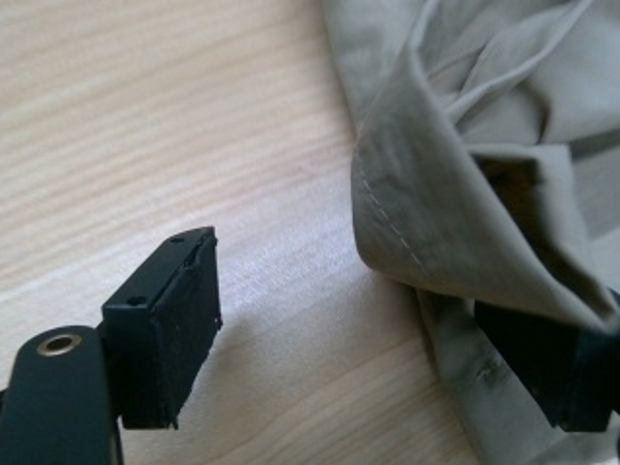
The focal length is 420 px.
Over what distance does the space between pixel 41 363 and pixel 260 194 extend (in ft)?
0.275

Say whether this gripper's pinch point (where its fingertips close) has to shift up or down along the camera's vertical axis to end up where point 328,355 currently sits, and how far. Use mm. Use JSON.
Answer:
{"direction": "down", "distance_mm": 24}

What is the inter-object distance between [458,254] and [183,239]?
0.057 m

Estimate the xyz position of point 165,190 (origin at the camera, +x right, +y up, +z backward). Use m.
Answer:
(-0.046, 0.013, -0.135)

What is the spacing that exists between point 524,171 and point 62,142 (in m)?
0.143

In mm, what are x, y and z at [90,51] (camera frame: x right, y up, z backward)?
(-89, 73, -168)

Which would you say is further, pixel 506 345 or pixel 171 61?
pixel 171 61

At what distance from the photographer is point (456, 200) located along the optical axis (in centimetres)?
7.7

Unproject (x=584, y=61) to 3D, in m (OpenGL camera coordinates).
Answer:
(0.101, 0.063, -0.154)

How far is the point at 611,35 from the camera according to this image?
162 mm

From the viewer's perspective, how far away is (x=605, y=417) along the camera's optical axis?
70 mm

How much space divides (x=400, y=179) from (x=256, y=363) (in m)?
0.060

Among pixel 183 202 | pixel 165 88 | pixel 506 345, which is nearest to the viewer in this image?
pixel 506 345

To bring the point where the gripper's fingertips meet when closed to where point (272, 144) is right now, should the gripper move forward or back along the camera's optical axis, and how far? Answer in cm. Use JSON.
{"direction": "forward", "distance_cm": 3.1}

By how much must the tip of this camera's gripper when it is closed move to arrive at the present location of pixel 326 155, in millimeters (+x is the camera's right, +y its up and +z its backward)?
(-4, 33, -29)

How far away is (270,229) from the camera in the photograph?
128 mm

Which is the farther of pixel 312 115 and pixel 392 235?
pixel 312 115

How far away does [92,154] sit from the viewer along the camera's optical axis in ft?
0.465

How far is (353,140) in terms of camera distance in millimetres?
146

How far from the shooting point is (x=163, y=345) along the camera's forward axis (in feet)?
0.224

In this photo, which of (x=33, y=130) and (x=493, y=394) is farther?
(x=33, y=130)

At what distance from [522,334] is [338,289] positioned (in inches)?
1.99

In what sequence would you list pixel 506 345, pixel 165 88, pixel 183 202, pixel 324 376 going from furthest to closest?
pixel 165 88
pixel 183 202
pixel 324 376
pixel 506 345

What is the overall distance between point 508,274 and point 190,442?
0.081 m

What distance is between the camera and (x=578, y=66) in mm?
152

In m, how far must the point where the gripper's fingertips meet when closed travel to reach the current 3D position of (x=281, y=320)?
0.023

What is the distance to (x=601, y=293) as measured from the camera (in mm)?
70
